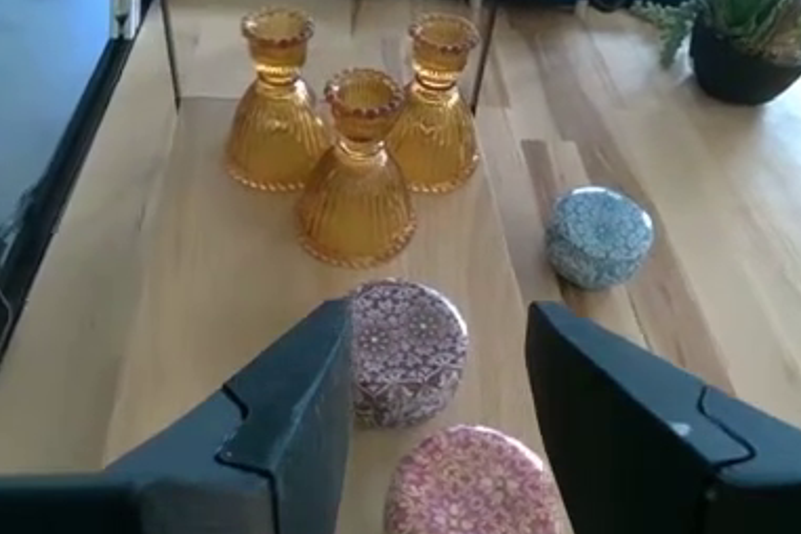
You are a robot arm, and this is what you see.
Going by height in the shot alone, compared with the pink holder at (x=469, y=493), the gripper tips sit higher.
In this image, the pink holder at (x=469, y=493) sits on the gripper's right.
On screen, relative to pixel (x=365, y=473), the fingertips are higher.
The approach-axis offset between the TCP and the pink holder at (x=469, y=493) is 3.9 inches.
